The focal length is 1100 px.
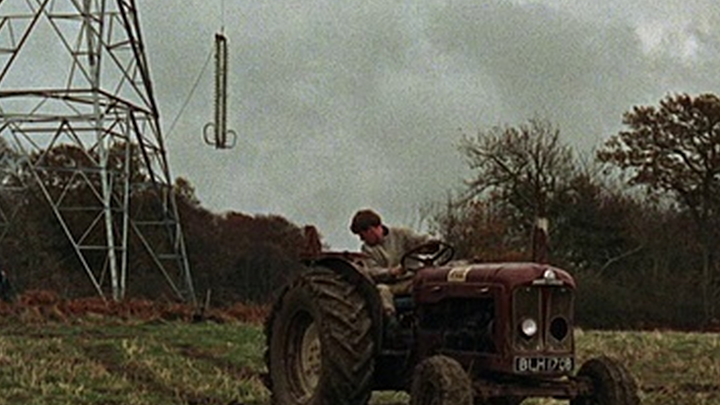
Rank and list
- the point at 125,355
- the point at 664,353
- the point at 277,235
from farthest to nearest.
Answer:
the point at 277,235
the point at 664,353
the point at 125,355

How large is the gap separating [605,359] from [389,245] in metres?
1.93

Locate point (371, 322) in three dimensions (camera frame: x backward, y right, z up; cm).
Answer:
(-828, 8, -90)

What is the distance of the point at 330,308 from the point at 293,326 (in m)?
1.11

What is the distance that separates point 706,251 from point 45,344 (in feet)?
74.5

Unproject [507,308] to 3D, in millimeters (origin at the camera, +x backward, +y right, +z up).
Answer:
(-7584, 999, -721)

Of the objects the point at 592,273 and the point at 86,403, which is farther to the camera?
the point at 592,273

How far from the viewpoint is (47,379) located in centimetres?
1170

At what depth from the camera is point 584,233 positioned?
35.0 meters

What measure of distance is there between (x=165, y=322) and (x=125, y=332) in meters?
3.22

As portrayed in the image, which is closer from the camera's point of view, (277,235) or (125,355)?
(125,355)

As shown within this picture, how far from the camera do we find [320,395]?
27.1 feet

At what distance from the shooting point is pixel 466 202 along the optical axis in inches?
1466

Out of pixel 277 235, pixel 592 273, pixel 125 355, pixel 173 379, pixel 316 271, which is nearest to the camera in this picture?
pixel 316 271

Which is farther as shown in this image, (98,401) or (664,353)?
(664,353)

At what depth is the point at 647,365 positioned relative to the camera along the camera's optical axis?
51.8 feet

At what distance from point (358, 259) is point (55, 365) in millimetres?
5660

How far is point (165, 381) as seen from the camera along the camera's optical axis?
12.2 meters

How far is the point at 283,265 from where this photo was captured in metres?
43.6

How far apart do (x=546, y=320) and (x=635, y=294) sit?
2681 cm

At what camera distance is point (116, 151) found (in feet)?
116

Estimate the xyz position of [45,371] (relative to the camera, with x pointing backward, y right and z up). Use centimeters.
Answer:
(-1216, -354, -191)

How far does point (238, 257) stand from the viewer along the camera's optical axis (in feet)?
149
